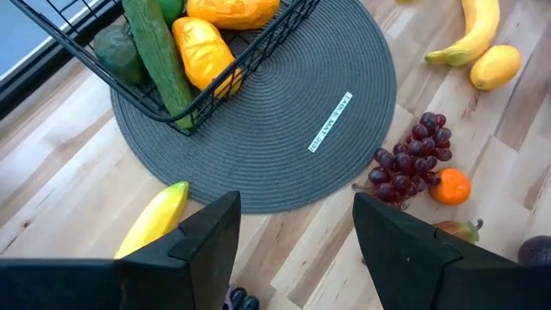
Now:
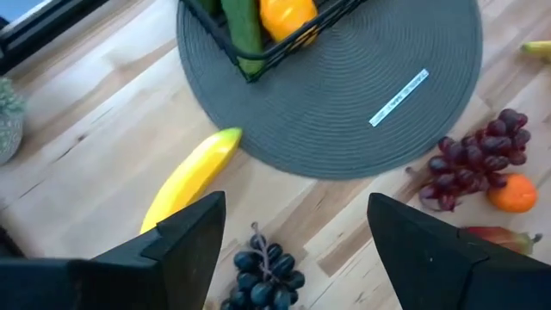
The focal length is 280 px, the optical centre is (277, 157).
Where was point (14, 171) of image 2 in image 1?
out of view
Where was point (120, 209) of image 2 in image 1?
hidden
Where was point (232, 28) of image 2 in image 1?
[161, 91]
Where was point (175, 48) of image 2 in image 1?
[112, 118]
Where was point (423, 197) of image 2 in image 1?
hidden
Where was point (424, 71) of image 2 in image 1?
[348, 93]
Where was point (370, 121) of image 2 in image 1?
[309, 148]
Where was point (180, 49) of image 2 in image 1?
[117, 118]
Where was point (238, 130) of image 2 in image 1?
[185, 183]
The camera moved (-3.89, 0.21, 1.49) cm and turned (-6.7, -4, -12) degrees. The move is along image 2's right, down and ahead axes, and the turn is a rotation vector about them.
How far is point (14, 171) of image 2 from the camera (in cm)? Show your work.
Match in image 1: out of view, so can't triangulate
Estimated depth ≈ 29.3 cm
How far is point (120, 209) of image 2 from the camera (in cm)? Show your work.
Match in image 1: hidden, so can't triangulate
Estimated depth ≈ 29.4 cm
